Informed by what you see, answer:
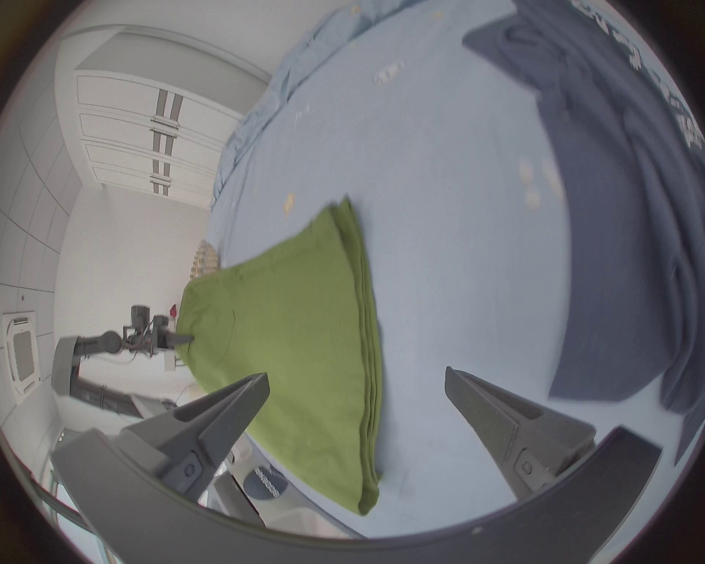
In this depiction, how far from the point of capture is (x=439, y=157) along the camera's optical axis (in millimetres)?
125

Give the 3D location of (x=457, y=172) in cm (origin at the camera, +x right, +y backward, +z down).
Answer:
(7.7, -11.6, -8.0)

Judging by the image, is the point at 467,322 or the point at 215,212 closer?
the point at 467,322

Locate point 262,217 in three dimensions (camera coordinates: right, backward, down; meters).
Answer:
(-0.173, -0.340, -0.127)

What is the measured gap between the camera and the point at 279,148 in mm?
357

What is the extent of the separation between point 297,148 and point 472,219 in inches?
12.90

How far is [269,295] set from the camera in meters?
0.244

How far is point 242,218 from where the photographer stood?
1.457 feet

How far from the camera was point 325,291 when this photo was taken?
0.181 meters

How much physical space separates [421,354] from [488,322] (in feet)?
0.157

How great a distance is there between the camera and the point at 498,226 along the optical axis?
0.096 meters

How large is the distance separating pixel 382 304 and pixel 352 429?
4.39 inches

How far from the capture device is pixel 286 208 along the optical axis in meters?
0.278

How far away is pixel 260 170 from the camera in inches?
16.68

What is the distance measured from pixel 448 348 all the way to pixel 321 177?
0.236 meters

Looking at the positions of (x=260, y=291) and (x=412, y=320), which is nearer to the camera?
(x=412, y=320)

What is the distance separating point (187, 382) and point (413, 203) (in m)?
3.876

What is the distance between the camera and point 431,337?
0.118 m

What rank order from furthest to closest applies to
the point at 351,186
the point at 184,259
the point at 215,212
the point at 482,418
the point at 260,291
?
the point at 184,259 > the point at 215,212 > the point at 260,291 > the point at 351,186 > the point at 482,418

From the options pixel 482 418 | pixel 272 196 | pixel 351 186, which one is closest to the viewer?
pixel 482 418

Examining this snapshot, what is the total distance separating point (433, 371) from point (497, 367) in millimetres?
40

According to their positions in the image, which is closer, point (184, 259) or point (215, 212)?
point (215, 212)

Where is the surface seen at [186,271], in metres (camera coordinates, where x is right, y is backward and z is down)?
(-2.243, -2.077, -0.155)
